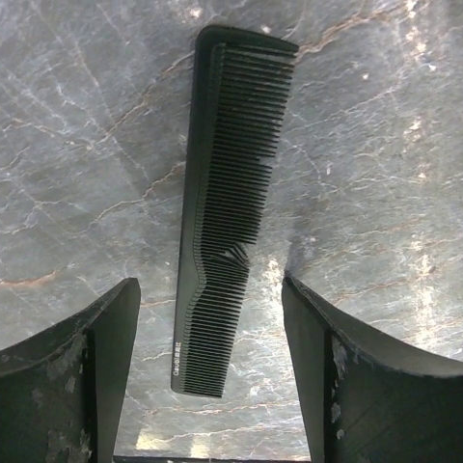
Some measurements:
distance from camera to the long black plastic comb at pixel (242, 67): 0.10 m.
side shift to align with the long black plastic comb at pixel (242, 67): 0.01 m right.
